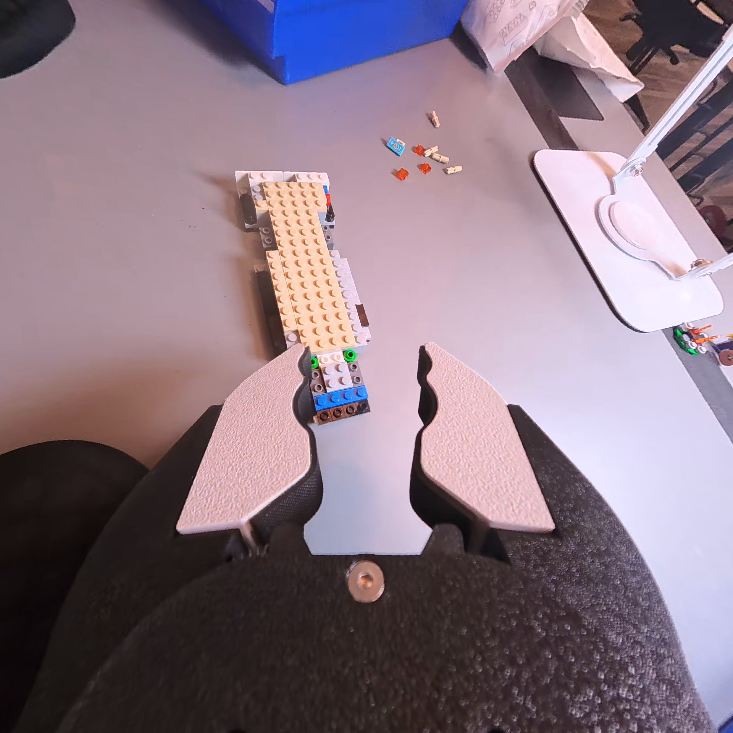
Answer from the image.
farther one between the spot at pixel (547, 479) and the spot at pixel (213, 399): spot at pixel (213, 399)
camera depth of the spot at pixel (63, 554) (mm): 124
the spot at pixel (57, 109) to the spot at pixel (21, 396) depth separation (mm): 58
sensor-to-spot at pixel (290, 463) distance (mm): 74
distance camera to the spot at pixel (185, 525) (mm): 61
the spot at pixel (57, 109) → the spot at pixel (21, 396) length (mm): 203
